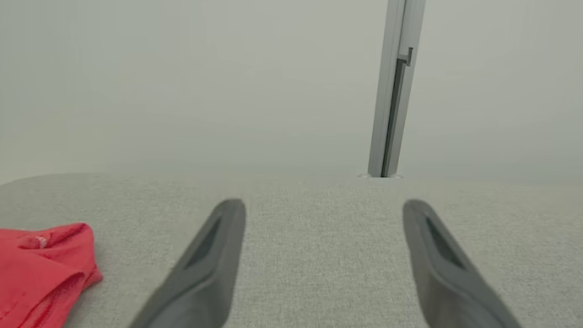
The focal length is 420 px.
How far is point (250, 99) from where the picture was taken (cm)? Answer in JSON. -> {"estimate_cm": 80.8}
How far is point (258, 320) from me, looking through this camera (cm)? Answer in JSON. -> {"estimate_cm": 28.3}
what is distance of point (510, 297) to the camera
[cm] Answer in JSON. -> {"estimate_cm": 30.2}
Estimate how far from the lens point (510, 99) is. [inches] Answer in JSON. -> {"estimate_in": 31.5}
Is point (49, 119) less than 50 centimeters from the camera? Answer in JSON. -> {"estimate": false}
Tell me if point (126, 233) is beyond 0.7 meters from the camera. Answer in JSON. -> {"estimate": false}
